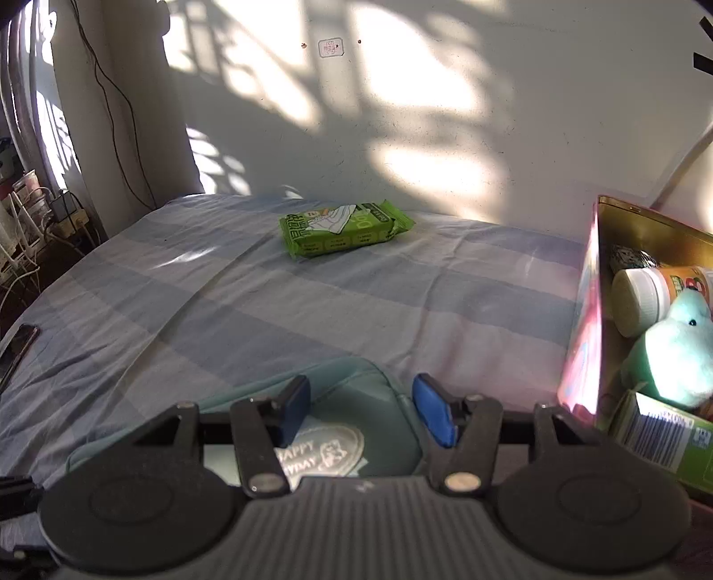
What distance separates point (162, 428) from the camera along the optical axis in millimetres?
72

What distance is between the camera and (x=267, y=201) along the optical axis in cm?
48.2

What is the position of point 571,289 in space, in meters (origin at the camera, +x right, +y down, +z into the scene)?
(0.185, -0.016, 0.257)

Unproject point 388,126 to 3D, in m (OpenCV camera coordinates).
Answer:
(0.028, -0.216, 0.353)

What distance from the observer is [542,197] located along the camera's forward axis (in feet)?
1.062

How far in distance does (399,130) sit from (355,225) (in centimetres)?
13.6

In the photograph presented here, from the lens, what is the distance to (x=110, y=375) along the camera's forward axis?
0.723 ft

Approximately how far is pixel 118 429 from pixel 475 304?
291 millimetres

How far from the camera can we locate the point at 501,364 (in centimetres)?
20.3

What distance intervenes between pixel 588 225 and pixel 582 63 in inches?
7.33

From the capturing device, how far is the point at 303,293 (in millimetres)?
283

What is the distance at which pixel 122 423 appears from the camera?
0.611 feet

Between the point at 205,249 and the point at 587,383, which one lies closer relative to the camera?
the point at 587,383

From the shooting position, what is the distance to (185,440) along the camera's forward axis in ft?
0.221

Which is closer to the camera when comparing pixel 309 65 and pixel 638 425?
pixel 638 425

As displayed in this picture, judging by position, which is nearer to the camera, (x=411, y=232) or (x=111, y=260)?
(x=411, y=232)

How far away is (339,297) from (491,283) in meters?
0.130
